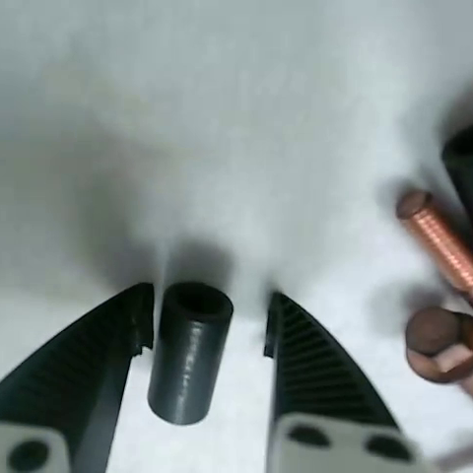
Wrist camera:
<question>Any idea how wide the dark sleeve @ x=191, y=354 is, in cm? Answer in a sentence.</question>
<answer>The span of the dark sleeve @ x=191, y=354 from edge to edge is 1.9 cm.</answer>
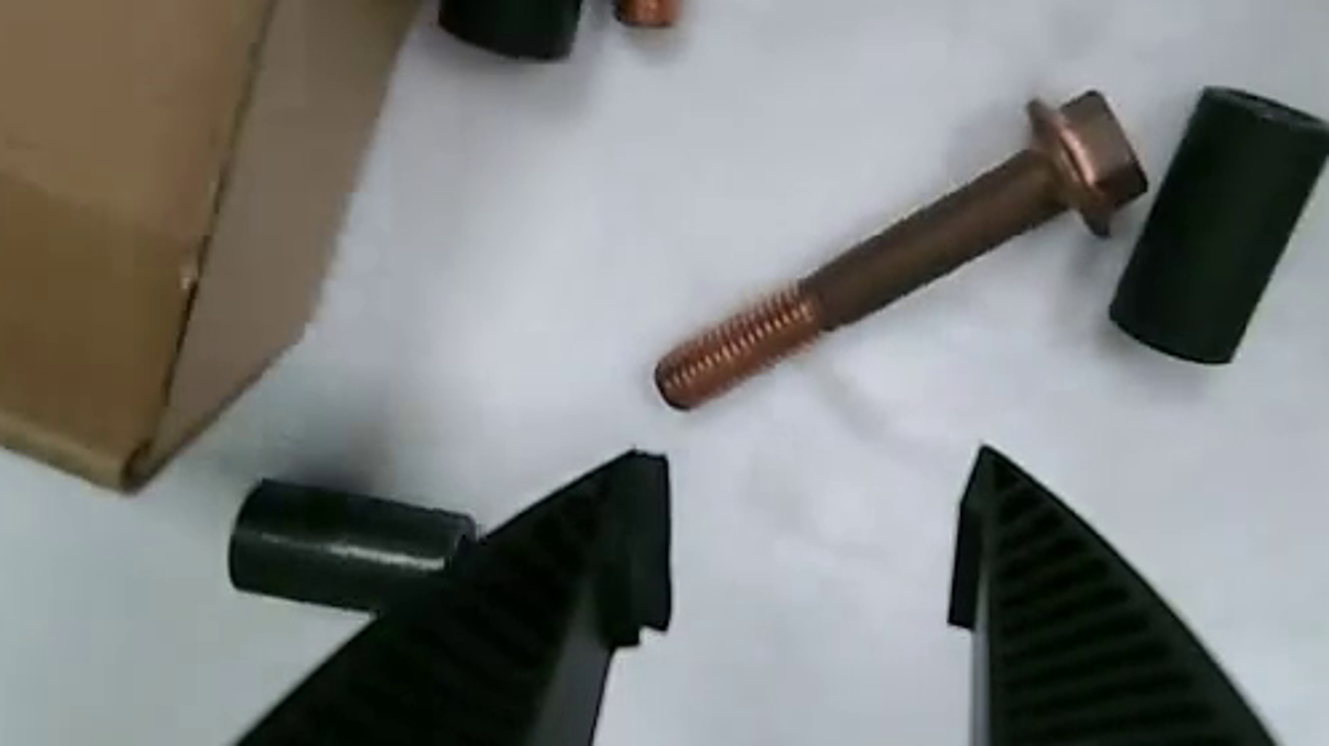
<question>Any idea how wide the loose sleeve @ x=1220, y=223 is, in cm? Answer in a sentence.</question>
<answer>The span of the loose sleeve @ x=1220, y=223 from edge to edge is 1.8 cm.</answer>
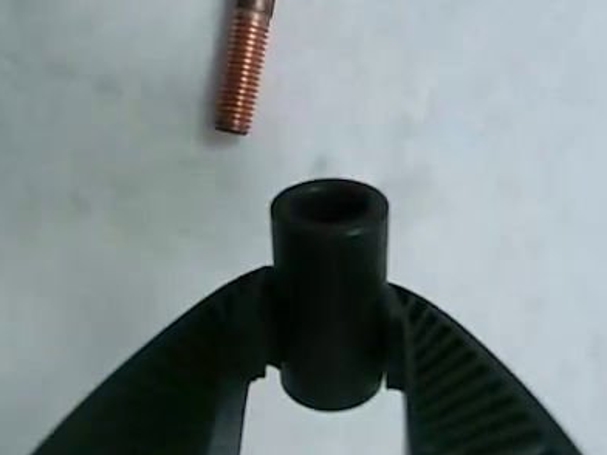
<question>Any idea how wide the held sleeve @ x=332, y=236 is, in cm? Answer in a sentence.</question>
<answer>The span of the held sleeve @ x=332, y=236 from edge to edge is 2.0 cm.</answer>
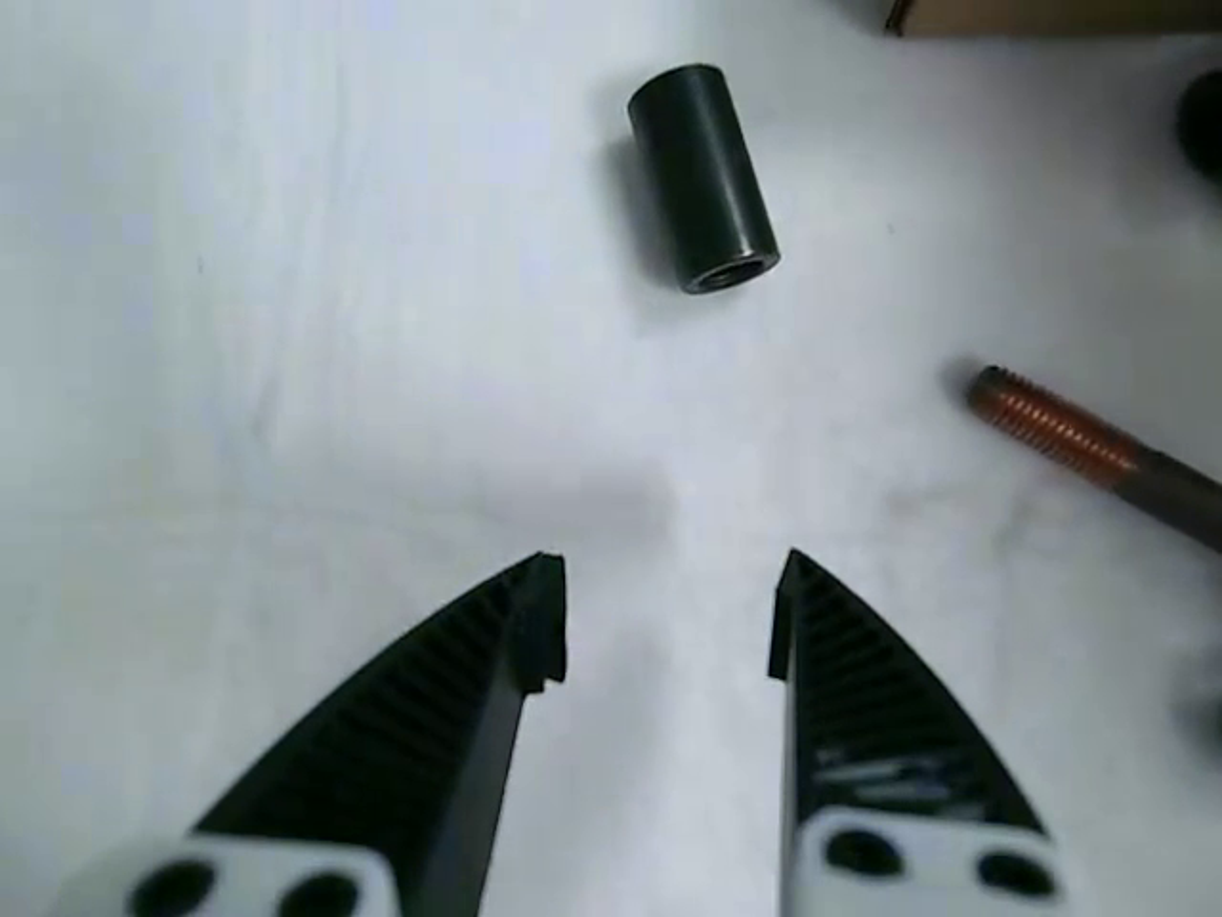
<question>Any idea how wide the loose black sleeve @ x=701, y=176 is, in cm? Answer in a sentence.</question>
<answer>The span of the loose black sleeve @ x=701, y=176 from edge to edge is 1.9 cm.</answer>
